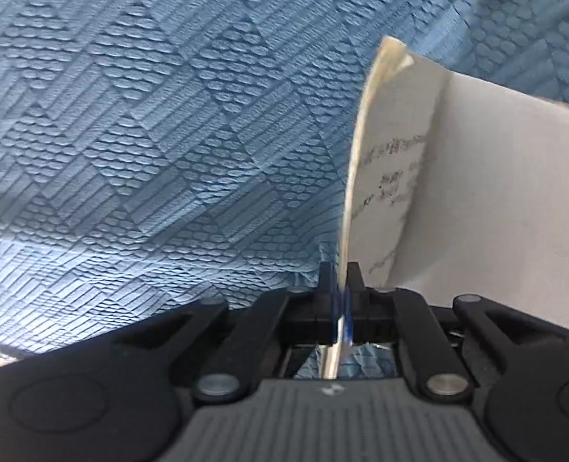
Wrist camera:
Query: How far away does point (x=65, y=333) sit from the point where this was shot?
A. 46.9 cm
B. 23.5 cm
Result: A
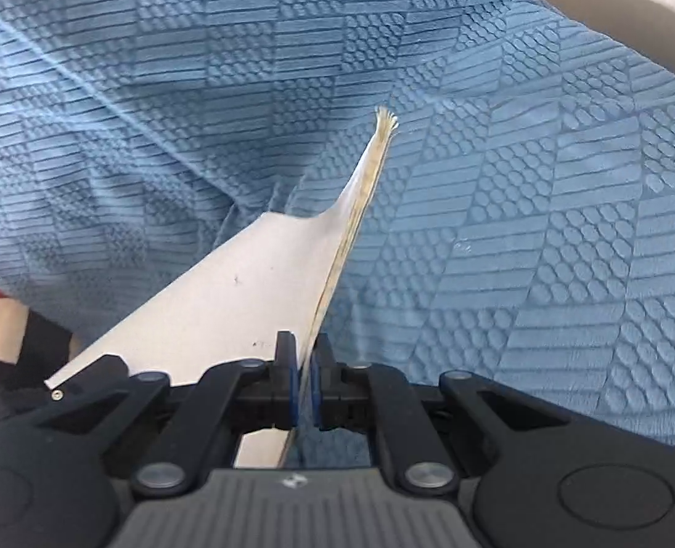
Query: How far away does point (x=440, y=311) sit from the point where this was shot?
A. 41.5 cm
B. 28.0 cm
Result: B
